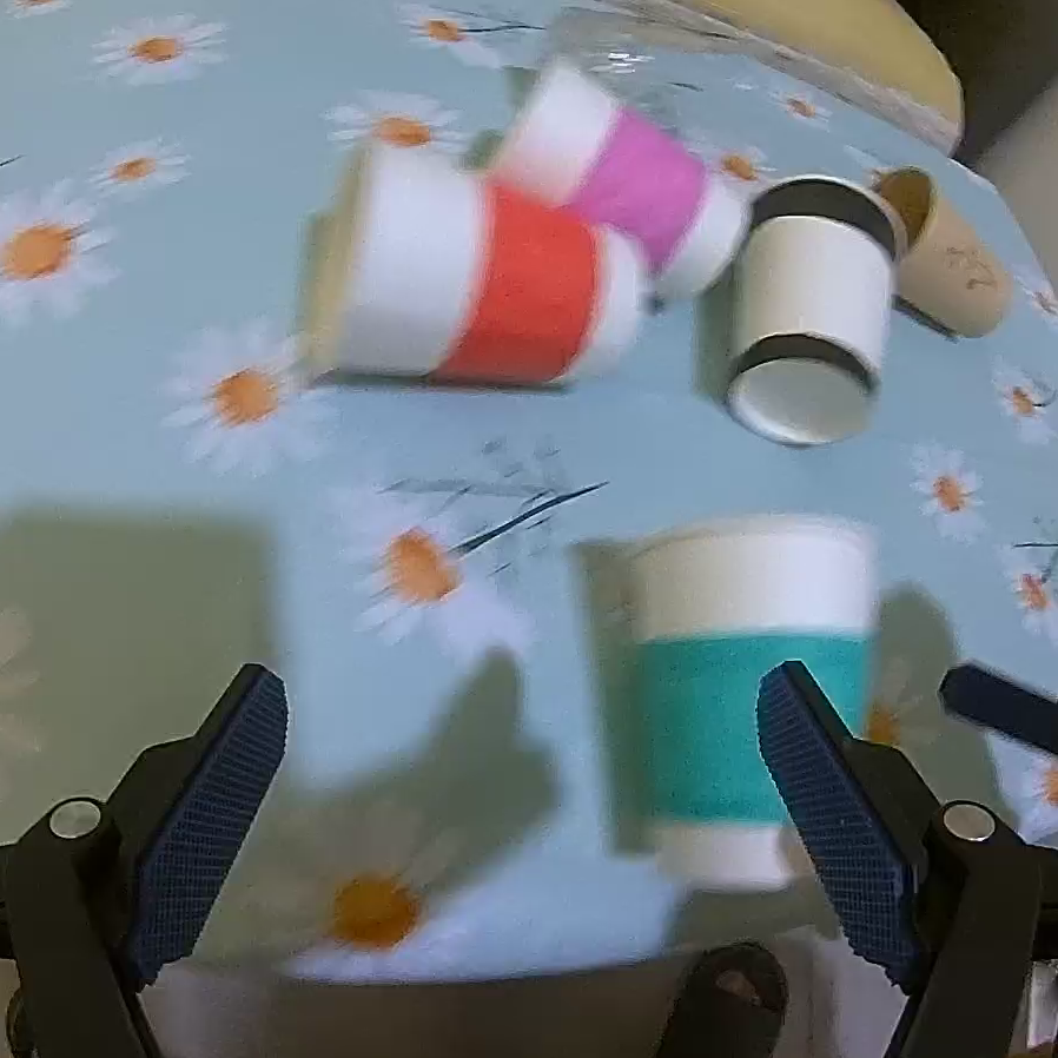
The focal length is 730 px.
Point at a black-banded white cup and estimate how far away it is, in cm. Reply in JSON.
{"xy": [820, 251], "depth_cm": 24.8}
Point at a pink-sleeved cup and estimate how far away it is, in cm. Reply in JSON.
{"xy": [579, 150], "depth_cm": 22.5}
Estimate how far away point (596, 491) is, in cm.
24.0
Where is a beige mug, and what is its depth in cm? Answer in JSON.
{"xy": [951, 278], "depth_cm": 31.6}
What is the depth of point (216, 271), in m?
0.227
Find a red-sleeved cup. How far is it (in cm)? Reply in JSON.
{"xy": [448, 272], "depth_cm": 18.4}
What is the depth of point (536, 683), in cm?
20.5
